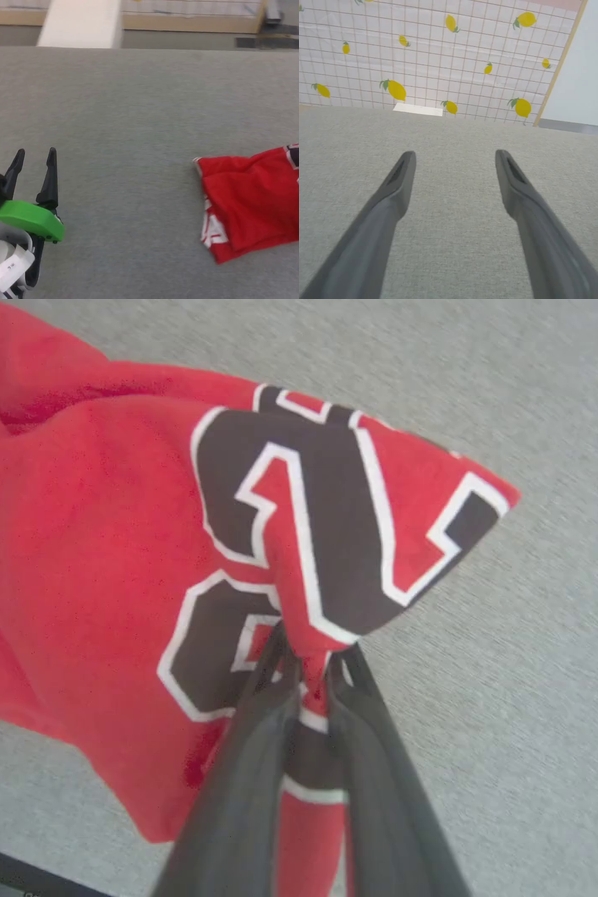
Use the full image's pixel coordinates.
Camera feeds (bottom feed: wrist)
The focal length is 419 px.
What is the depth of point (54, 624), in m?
0.121
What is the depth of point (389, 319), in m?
0.196
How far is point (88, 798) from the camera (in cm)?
18.6
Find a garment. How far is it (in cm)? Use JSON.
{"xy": [93, 542], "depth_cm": 12.2}
